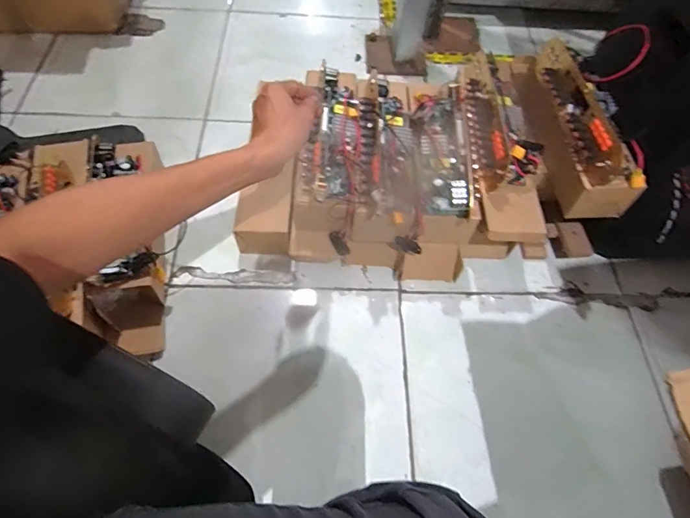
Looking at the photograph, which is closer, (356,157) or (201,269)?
(356,157)

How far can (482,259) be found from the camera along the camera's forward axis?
0.78 m

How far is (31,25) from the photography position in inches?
42.25

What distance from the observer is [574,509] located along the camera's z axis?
0.59 metres

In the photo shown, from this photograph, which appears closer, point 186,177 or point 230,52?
point 186,177

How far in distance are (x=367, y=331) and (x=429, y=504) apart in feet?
1.72

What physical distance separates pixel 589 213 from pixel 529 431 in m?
0.34

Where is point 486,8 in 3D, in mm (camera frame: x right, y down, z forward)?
(372, -660, 1142)

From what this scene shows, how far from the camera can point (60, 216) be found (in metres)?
0.35

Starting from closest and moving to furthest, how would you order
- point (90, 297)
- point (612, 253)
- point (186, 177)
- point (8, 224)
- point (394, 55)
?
1. point (8, 224)
2. point (186, 177)
3. point (90, 297)
4. point (612, 253)
5. point (394, 55)

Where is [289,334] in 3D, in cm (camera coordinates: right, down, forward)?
(-9.1, 12.5, 71.1)

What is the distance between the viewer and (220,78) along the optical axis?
1002 mm

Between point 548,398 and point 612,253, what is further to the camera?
point 612,253

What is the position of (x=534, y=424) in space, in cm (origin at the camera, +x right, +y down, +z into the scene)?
(28.1, 24.5, 64.1)

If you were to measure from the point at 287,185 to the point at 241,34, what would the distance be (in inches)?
22.32

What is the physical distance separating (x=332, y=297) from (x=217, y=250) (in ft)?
0.75

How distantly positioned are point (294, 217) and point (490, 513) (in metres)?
0.52

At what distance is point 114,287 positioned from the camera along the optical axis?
649mm

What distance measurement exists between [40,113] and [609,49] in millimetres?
1160

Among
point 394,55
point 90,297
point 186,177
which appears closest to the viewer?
point 186,177

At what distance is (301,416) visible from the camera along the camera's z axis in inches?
25.51

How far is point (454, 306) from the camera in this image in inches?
29.38

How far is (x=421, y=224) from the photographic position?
661 mm
